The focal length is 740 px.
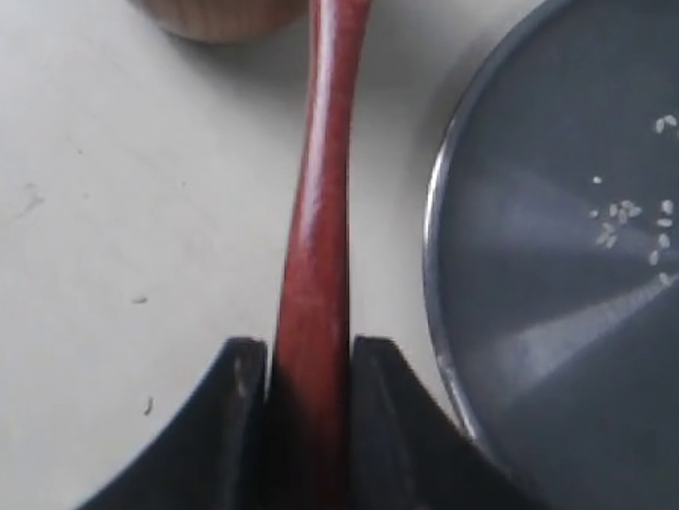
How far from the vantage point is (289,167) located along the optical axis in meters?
0.231

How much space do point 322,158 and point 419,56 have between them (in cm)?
14.0

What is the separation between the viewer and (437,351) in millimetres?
219

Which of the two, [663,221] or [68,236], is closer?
[68,236]

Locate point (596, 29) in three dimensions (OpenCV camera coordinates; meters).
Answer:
(0.082, -0.072, 0.238)

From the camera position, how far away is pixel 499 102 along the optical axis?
23.1cm

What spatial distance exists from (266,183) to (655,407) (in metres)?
0.143

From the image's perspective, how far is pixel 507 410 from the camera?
0.232m

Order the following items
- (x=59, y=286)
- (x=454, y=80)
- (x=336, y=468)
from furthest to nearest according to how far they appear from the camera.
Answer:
1. (x=454, y=80)
2. (x=59, y=286)
3. (x=336, y=468)

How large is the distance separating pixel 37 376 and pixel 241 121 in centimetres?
9.6

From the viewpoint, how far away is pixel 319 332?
0.105 metres

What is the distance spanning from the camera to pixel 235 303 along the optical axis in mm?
227

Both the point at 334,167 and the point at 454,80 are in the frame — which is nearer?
the point at 334,167

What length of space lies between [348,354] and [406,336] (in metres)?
0.130

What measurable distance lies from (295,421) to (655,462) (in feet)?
0.599

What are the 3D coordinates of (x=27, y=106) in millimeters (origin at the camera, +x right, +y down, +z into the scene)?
(-94, -44, 219)

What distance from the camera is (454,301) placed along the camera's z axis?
0.227 m

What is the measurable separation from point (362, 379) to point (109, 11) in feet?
0.550

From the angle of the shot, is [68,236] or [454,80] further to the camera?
[454,80]

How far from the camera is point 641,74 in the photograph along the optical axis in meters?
0.247

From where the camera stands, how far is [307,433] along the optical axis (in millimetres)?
103

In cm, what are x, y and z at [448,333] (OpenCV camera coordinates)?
(3.2, 2.3, 22.2)

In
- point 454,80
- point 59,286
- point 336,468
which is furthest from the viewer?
point 454,80
